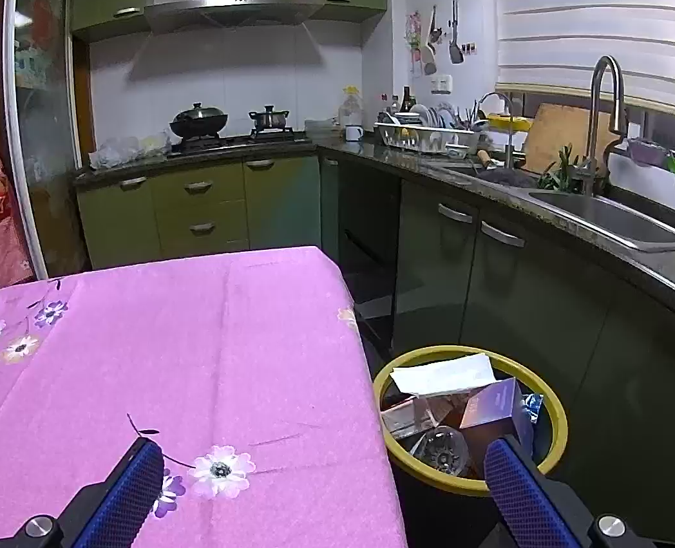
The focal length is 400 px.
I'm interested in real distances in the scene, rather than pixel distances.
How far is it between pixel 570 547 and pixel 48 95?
6.962 feet

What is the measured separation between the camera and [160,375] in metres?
0.386

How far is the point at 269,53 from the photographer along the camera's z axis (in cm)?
216.2

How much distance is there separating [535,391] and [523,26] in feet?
4.922

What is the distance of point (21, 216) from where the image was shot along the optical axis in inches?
45.16

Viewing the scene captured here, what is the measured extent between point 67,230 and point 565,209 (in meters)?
1.984

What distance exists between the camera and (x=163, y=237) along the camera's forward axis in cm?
190.6

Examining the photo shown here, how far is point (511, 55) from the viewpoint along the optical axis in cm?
136.3

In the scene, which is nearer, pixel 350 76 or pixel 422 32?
pixel 422 32

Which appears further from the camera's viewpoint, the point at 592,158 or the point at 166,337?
the point at 592,158

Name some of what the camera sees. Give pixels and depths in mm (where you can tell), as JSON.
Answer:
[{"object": "clear plastic bottle", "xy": [442, 447]}, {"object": "sink", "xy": [607, 219], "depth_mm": 764}, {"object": "purple box", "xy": [497, 409], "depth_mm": 349}]

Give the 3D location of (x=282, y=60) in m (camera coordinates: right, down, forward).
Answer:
(-0.319, -1.344, 2.204)

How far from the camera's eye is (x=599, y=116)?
0.923 metres

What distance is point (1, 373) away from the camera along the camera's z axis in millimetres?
372

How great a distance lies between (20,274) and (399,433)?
1.544 metres

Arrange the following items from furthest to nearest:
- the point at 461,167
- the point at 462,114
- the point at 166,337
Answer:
the point at 462,114 > the point at 461,167 > the point at 166,337

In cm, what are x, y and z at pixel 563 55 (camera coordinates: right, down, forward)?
(81.3, -82.5, 110.9)

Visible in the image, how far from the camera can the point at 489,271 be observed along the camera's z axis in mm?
845
